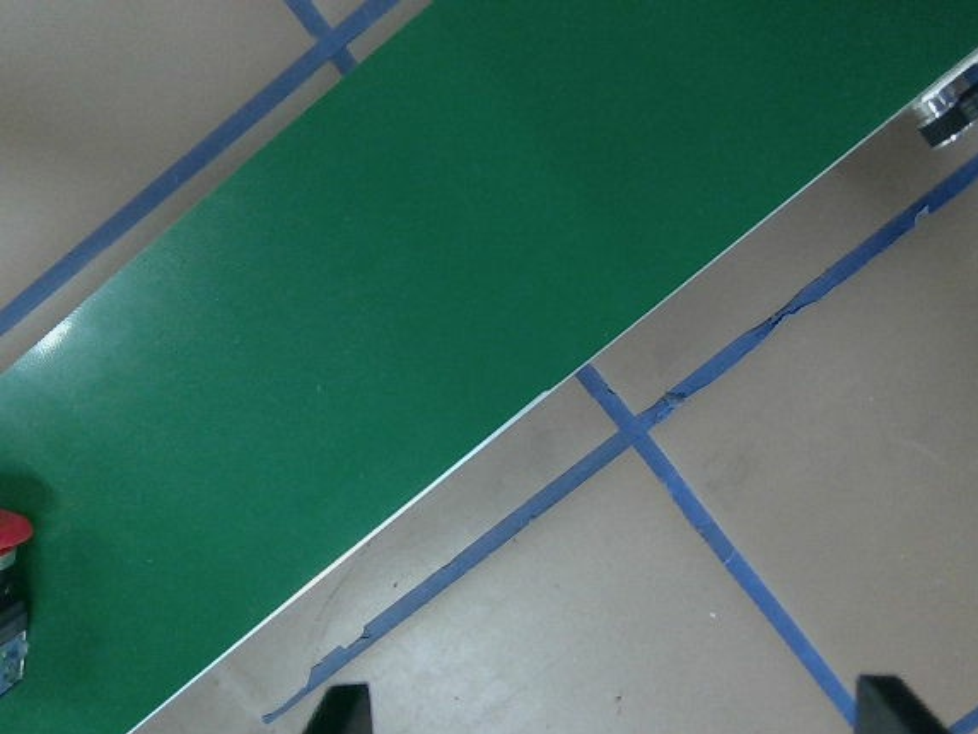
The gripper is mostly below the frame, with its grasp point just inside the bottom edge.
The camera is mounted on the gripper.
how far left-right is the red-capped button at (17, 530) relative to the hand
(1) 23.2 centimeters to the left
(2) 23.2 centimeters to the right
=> (1)
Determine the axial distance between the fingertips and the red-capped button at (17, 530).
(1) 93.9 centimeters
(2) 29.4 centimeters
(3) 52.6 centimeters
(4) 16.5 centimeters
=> (4)
